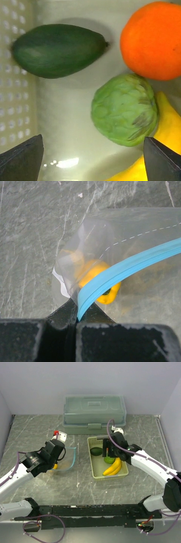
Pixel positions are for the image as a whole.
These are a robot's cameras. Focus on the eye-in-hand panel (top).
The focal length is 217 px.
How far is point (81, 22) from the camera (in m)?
0.26
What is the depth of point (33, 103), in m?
0.27
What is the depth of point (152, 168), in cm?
12.3
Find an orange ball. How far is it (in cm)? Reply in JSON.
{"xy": [161, 39], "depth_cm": 18.1}
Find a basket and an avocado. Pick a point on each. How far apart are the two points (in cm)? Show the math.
Basket: pixel (5, 94), depth ≈ 22.3 cm
Avocado: pixel (58, 49), depth ≈ 21.4 cm
Difference across the image ≈ 7.2 cm
Depth difference = 22.3 - 21.4 = 0.9 cm
Straight-line distance = √(difference across the image² + depth difference²) = √(7.2² + 0.9²) = 7.3 cm
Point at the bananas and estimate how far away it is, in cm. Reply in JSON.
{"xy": [135, 180], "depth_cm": 20.5}
